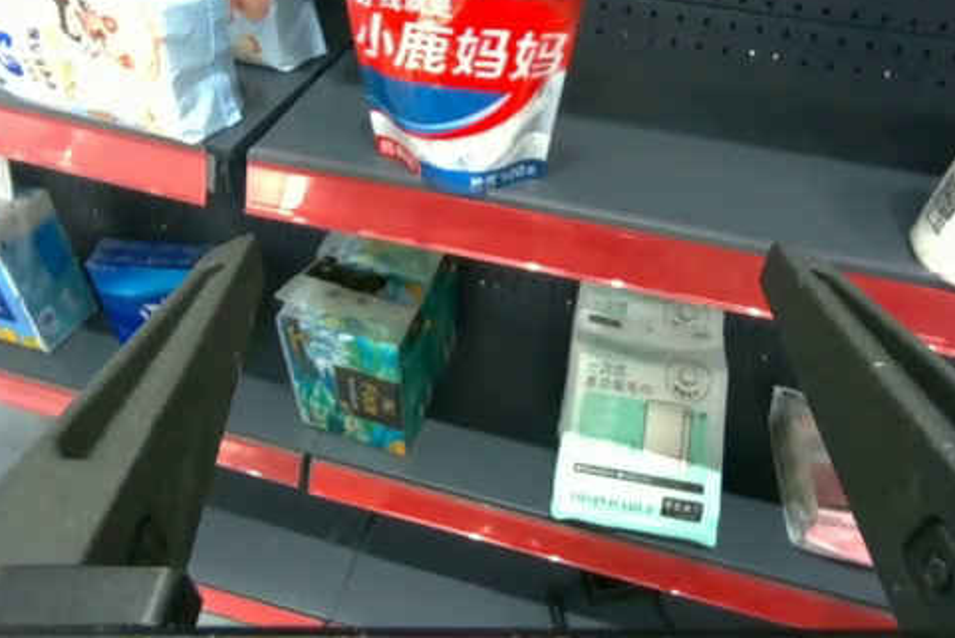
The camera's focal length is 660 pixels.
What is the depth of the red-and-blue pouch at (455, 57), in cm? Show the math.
True span: about 13.3 cm
Opposite edges: (358, 57), (570, 57)
Span in the image = 570 - 358 = 212 px
Depth = focal length * true span / span in the image = 660 * 13.3 / 212 = 41.4 cm
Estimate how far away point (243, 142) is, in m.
0.476
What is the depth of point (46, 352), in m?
0.802
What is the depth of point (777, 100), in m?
0.572
